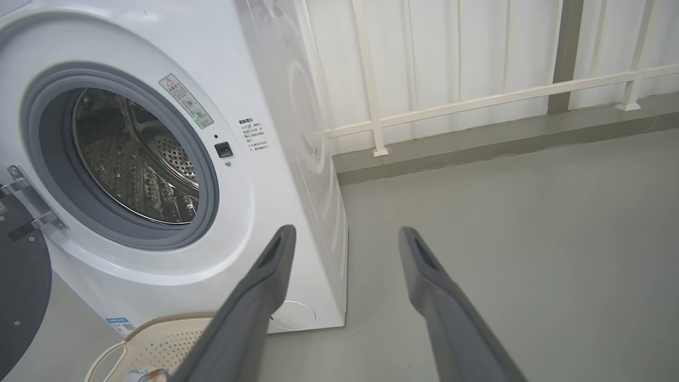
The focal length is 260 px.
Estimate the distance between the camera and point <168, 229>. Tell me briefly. Close to 50.3 cm.
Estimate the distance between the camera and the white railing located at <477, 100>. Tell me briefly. Close to 108.3 cm.
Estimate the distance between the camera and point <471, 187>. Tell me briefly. Close to 98.6 cm.
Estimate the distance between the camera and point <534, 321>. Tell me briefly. Close to 49.7 cm.
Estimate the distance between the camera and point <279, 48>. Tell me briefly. Close to 40.3 cm.
